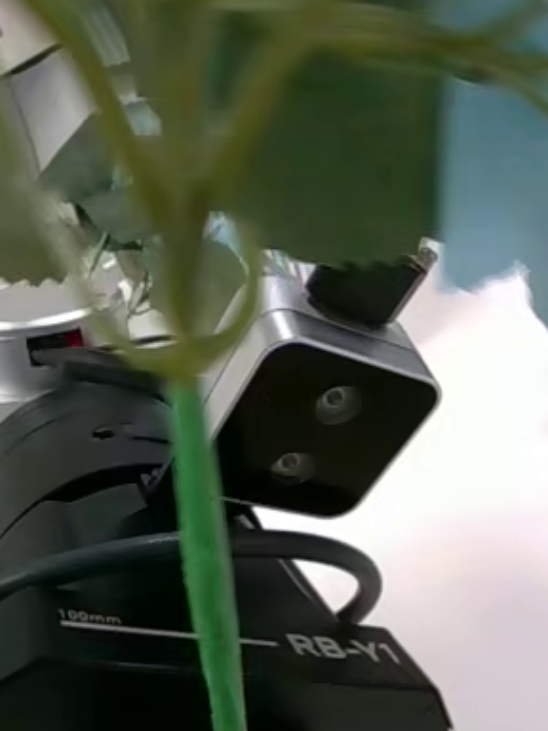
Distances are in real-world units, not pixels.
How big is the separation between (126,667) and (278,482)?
43 mm

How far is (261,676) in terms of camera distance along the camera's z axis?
135 mm

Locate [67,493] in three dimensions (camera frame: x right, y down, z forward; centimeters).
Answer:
(-5.1, 3.2, 18.2)

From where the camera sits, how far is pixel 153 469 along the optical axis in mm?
189

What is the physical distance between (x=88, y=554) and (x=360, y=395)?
0.198 feet

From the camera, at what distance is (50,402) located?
0.745 ft

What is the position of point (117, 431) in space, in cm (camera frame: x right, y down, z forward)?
(-4.3, 1.8, 20.4)

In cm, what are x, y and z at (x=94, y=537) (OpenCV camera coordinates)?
(-4.0, 3.8, 16.2)

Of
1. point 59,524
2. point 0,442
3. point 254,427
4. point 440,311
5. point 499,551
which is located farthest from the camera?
point 440,311

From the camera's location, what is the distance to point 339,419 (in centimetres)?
13.6

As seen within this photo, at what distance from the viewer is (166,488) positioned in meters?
0.169

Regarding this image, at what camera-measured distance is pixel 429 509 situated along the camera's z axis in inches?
18.23

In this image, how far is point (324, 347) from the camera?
12.7 cm

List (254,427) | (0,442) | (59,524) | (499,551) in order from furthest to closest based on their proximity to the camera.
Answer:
(499,551) > (0,442) > (59,524) > (254,427)

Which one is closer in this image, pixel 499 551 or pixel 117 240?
pixel 499 551

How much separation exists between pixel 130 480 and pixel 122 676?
6.9cm

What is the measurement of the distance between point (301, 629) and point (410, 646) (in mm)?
266

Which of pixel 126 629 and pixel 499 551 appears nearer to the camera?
pixel 126 629

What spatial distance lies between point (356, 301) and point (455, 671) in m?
0.305

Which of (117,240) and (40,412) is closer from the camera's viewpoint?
(40,412)

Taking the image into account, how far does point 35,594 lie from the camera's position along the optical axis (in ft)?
0.435

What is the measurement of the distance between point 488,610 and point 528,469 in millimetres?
102

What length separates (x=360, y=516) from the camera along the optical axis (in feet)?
1.562
